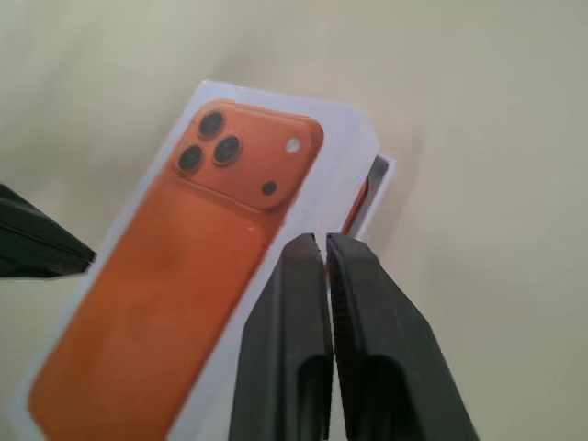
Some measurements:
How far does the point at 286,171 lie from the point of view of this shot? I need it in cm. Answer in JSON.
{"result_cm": 13.1}
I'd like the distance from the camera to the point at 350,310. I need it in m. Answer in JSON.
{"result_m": 0.066}
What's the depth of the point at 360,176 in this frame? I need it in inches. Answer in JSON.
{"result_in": 5.3}
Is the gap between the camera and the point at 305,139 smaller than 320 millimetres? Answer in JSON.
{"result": true}
